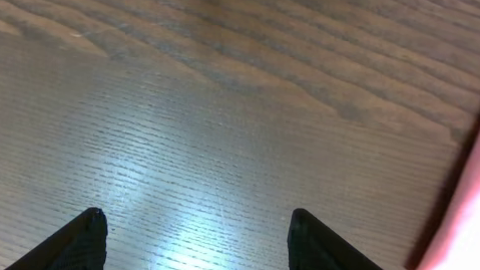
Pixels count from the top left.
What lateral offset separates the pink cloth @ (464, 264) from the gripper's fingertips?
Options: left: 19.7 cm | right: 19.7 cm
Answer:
right: 19.7 cm
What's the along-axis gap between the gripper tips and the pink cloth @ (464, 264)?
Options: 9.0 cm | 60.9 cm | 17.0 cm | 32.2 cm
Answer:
9.0 cm
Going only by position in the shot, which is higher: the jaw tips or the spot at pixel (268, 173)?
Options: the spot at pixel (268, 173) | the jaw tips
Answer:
the spot at pixel (268, 173)
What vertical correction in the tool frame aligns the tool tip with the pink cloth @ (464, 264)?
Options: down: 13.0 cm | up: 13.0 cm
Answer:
down: 13.0 cm
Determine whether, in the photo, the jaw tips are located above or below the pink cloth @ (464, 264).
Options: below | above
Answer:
above
